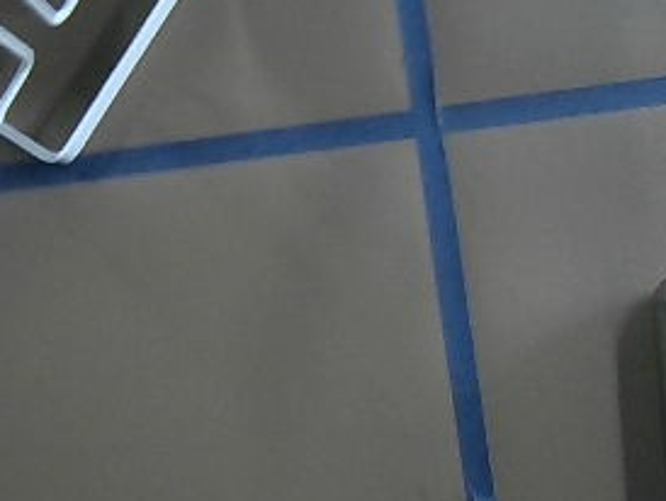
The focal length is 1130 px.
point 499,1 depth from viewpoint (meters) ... 0.383
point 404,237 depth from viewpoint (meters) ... 0.383
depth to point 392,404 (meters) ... 0.383
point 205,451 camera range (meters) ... 0.384
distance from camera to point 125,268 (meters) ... 0.385
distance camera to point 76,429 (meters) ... 0.385
